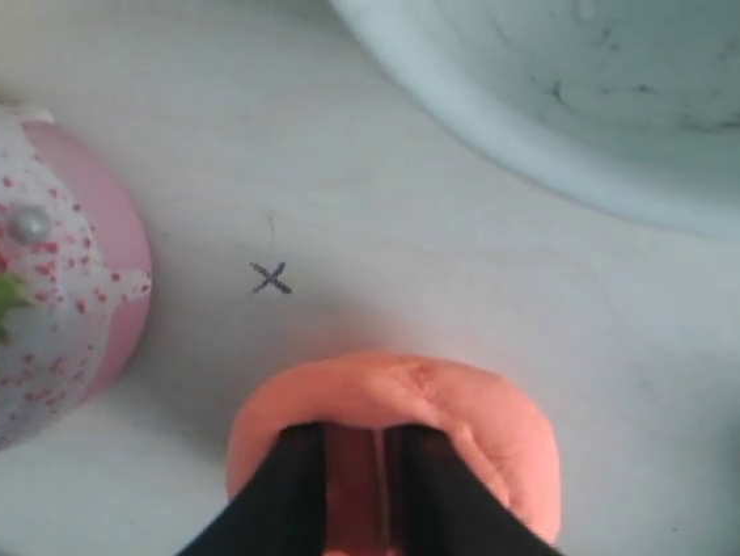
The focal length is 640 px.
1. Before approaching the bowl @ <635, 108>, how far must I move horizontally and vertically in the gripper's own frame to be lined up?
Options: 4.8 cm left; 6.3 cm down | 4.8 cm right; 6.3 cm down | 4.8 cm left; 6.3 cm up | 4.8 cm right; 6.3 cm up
4.8 cm right; 6.3 cm up
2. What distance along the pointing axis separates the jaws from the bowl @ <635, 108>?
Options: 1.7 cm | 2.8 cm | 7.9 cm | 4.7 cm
1.7 cm
